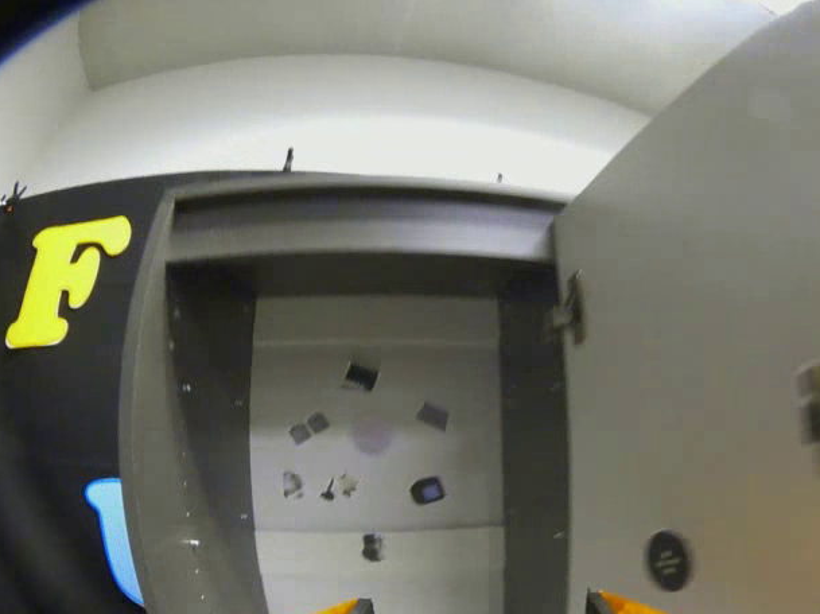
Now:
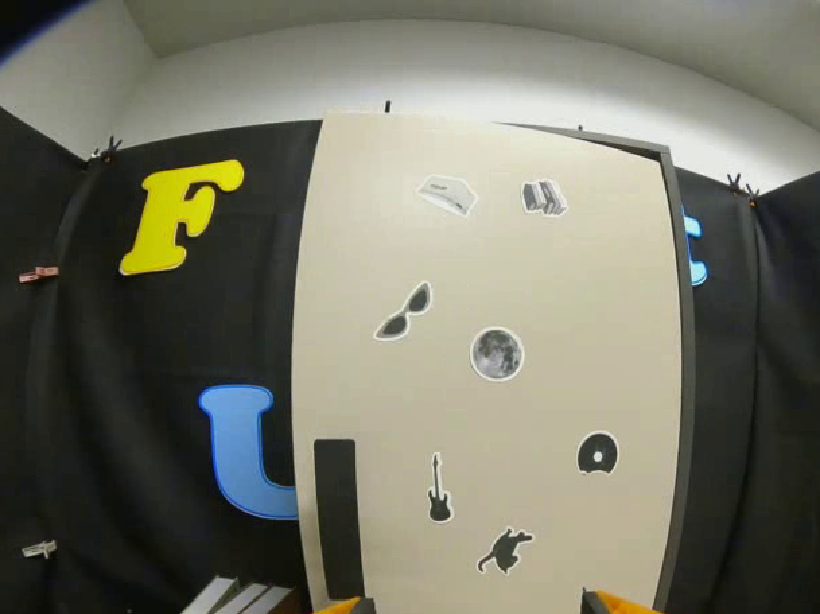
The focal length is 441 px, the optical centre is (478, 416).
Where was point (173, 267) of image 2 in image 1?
[53, 342]
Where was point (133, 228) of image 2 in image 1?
[21, 293]
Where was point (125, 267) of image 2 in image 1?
[11, 339]
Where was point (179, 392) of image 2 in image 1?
[66, 482]
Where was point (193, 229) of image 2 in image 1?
[75, 299]
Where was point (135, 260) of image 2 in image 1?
[19, 332]
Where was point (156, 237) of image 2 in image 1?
[40, 306]
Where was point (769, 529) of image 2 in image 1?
hidden
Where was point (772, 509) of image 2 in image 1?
hidden
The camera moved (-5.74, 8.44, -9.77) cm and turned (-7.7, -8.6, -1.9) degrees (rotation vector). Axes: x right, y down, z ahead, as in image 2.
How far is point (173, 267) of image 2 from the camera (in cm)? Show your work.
In image 1: (53, 342)
Lens distortion: too large to triangulate
Depth by eye ≈ 66.6 cm
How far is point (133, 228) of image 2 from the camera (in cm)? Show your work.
In image 1: (21, 293)
Lens distortion: too large to triangulate
Depth by eye ≈ 62.4 cm
